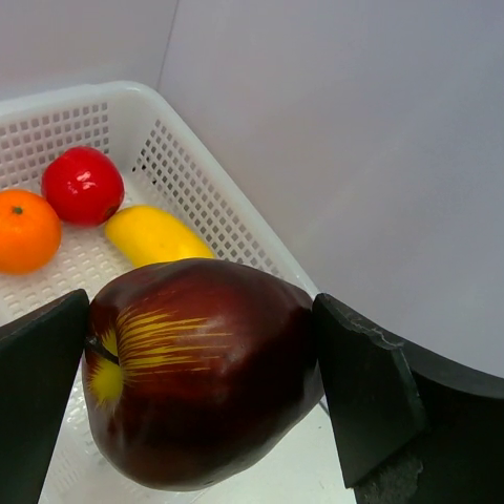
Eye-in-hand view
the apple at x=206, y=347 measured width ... 8 centimeters
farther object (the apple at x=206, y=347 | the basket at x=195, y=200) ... The basket
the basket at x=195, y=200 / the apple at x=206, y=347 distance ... 33 centimeters
